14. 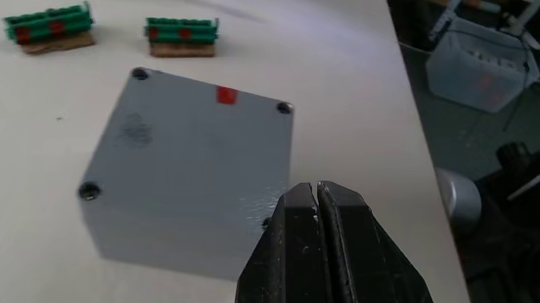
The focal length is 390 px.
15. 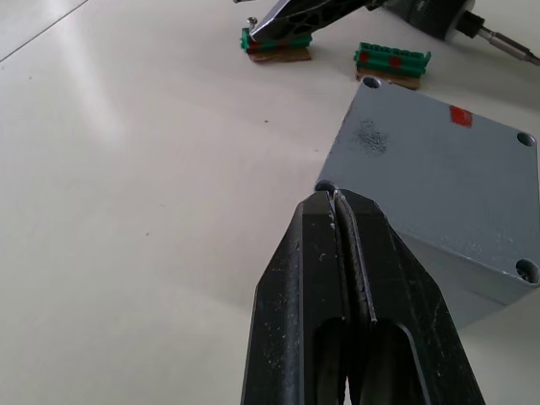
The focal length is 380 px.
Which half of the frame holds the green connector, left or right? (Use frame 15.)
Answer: right
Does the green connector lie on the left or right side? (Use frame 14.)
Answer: left
